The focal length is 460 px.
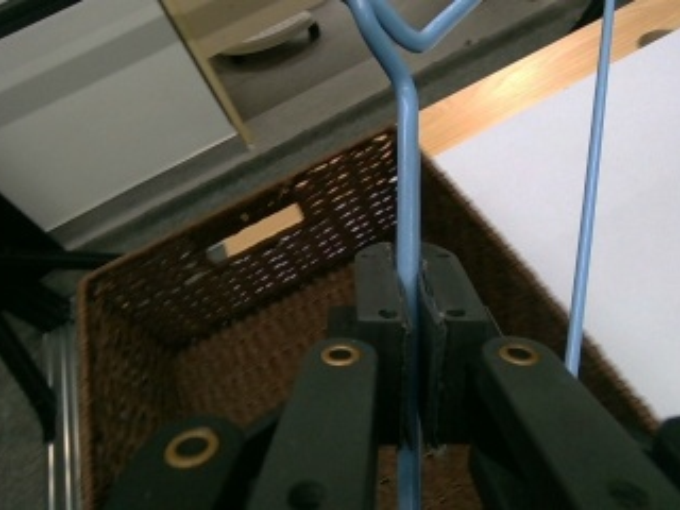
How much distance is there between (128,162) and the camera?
1.398 metres

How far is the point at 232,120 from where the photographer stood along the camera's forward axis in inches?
57.52

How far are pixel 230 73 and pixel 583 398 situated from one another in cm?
198.3

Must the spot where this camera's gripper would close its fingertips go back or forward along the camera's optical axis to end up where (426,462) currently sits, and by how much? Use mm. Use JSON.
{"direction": "forward", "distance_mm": 196}

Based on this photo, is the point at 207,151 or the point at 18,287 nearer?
the point at 18,287

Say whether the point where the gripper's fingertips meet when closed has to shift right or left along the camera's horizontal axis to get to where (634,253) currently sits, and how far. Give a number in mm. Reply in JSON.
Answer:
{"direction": "right", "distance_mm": 222}

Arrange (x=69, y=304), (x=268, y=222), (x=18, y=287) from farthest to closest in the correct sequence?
(x=69, y=304) → (x=18, y=287) → (x=268, y=222)

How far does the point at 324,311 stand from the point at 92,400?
18.4cm

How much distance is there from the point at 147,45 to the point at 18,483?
108.7 centimetres

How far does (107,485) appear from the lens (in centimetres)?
25.4

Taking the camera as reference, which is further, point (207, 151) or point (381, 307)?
point (207, 151)

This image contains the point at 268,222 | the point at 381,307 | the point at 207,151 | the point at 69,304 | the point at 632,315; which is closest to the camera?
the point at 381,307

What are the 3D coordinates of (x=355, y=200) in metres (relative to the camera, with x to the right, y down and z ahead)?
(0.013, -0.045, 0.381)

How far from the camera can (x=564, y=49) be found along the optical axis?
21.40 inches

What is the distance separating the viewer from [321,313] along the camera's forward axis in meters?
0.397

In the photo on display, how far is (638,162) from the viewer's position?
0.406m

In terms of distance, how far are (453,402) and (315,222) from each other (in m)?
0.307

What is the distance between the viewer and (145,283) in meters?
0.354

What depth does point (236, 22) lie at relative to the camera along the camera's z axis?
1289 mm

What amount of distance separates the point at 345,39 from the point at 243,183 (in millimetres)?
750

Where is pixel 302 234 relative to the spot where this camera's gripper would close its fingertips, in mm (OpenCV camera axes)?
(-43, -24, 272)

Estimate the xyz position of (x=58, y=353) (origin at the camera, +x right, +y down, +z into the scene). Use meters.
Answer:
(-0.738, 0.260, 1.224)

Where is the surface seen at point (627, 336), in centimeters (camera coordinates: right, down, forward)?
(20.9, 5.9, 32.6)

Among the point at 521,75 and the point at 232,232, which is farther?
the point at 521,75

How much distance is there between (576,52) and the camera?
53.5 centimetres

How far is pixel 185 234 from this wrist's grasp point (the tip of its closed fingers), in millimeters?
260

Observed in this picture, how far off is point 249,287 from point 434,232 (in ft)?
0.541
